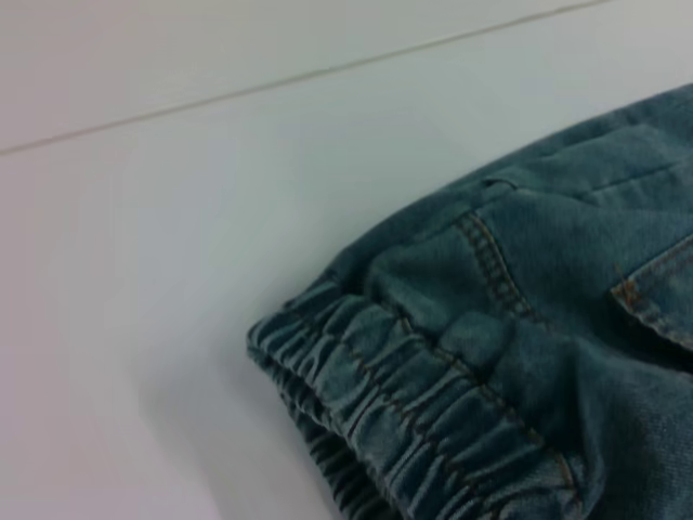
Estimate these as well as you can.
the spot at pixel [290, 43] camera depth = 14.3 inches.
distant one of the spot at pixel [301, 154], the spot at pixel [167, 249] = The spot at pixel [301, 154].
the spot at pixel [239, 178] range from camera = 11.8 inches.
the spot at pixel [442, 55] camera distance = 14.6 inches.
the spot at pixel [33, 301] observed depth = 9.9 inches.
the spot at pixel [250, 163] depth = 12.1 inches.
distance from the spot at pixel [442, 55] to the spot at pixel [239, 178] = 5.8 inches.
range the spot at pixel [301, 154] to the spot at pixel [250, 163] = 1.0 inches.
